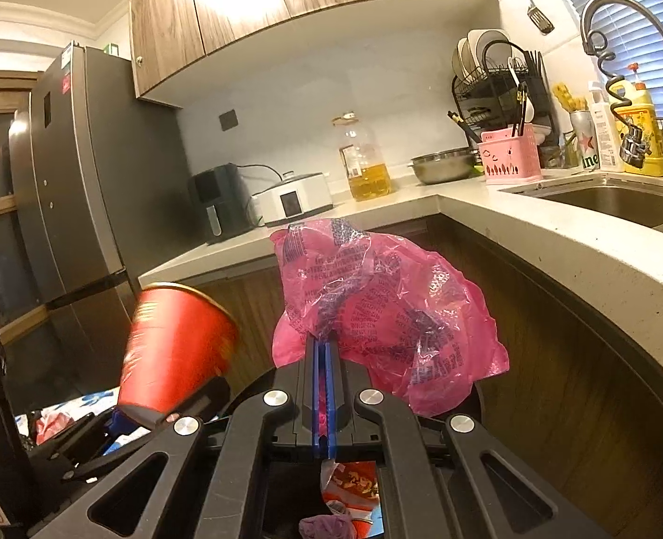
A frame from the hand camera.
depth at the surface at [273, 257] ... 79.5 cm.
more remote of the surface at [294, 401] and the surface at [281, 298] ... The surface at [281, 298].
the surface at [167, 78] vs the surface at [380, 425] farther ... The surface at [167, 78].
